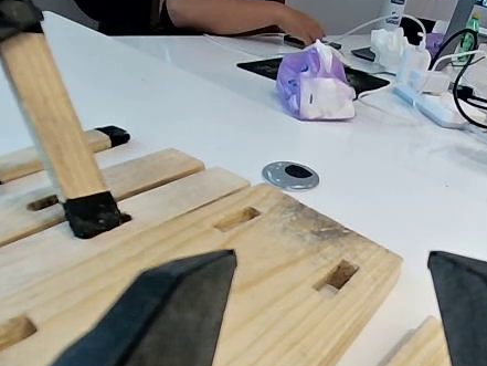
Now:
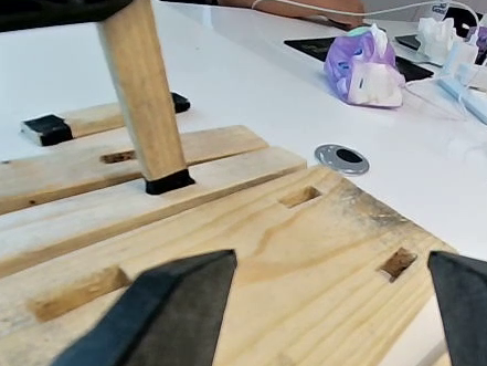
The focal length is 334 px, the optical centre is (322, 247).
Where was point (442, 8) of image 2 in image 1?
[395, 19]
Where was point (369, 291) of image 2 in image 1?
[304, 310]
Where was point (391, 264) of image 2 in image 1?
[336, 278]
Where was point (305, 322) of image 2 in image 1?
[230, 352]
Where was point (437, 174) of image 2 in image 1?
[390, 180]
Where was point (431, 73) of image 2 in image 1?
[387, 82]
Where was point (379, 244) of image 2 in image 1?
[319, 260]
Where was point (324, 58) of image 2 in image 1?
[275, 77]
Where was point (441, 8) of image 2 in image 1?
[394, 19]
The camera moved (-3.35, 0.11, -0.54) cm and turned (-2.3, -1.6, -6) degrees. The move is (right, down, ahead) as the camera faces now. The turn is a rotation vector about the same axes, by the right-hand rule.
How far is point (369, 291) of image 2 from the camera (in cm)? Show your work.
Match in image 1: (304, 310)
Lens distortion: small
Corrected for the turn = (304, 310) rotated by (2.3, 1.6, 6) degrees = (308, 294)
Disparity in x = 308 − 369 = -61 px
Pixels from centre = 308 − 322 = -14 px
Depth = (focal length × move right − pixels from centre × move ahead) ÷ disparity = (334 × (-3.35) − (-14) × (-0.54)) ÷ (-61) = (-1118.9 − 7.56) ÷ (-61) = -1126.46 ÷ (-61) = 18.5 cm
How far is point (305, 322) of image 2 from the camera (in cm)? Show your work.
Match in image 1: (230, 352)
Lens distortion: small
Corrected for the turn = (230, 352) rotated by (2.3, 1.6, 6) degrees = (231, 327)
Disparity in x = 231 − 305 = -74 px
Pixels from centre = 231 − 322 = -91 px
Depth = (focal length × move right − pixels from centre × move ahead) ÷ disparity = (334 × (-3.35) − (-91) × (-0.54)) ÷ (-74) = (-1118.9 − 49.14) ÷ (-74) = -1168.04 ÷ (-74) = 15.8 cm
